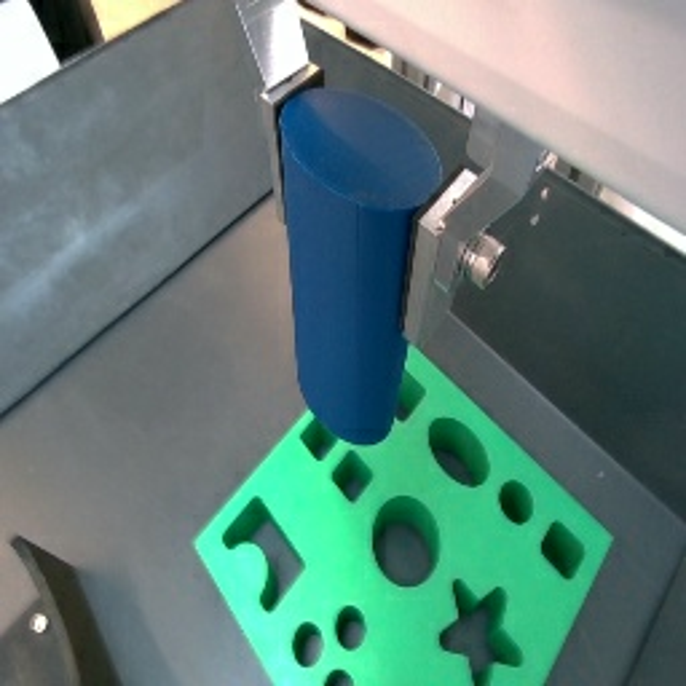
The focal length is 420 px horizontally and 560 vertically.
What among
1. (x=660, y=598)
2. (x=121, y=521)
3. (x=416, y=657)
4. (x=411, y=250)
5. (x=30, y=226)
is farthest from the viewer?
(x=30, y=226)

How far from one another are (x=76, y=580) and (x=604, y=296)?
1.659ft

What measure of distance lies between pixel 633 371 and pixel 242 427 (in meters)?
0.367

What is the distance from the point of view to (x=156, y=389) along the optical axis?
463mm

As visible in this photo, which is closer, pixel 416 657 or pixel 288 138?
pixel 288 138

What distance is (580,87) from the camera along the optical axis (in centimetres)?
6.5

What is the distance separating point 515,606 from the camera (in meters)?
0.304

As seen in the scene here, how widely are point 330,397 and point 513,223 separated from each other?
300mm

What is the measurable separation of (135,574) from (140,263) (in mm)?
277

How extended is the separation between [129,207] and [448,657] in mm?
479

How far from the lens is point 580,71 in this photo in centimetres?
6.4

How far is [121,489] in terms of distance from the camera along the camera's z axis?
1.363ft

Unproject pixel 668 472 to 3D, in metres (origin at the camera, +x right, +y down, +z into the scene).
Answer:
(0.293, 0.086, 0.364)

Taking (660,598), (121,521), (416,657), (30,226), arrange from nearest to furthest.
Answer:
(416,657), (660,598), (121,521), (30,226)

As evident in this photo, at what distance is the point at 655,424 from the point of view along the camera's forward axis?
0.360 m

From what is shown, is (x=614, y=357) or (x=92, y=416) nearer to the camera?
(x=614, y=357)

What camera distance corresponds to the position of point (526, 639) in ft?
0.966

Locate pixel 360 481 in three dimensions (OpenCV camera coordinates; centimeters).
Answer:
(2.4, 9.7, 39.3)

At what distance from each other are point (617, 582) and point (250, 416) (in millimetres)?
354

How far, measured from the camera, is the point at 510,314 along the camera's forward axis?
16.89 inches

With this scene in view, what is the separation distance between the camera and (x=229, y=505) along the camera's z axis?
0.351 metres

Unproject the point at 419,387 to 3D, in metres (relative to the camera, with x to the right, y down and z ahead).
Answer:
(0.079, 0.032, 0.395)

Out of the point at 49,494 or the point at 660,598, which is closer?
the point at 660,598
